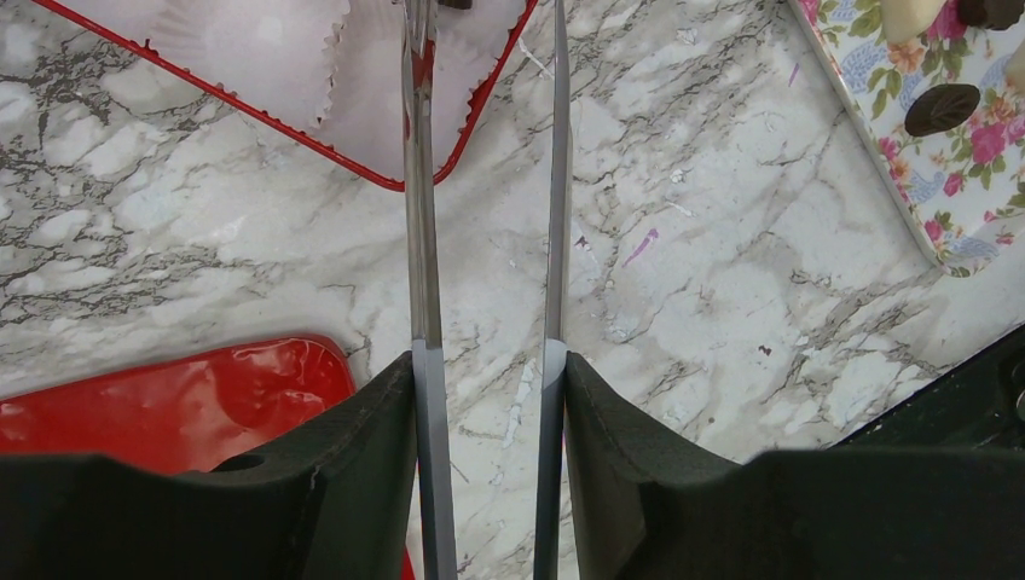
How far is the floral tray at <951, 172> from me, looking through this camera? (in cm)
30.8

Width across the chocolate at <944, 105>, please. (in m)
0.025

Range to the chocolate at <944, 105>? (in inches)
11.0

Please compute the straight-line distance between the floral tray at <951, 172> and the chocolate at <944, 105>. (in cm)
4.9

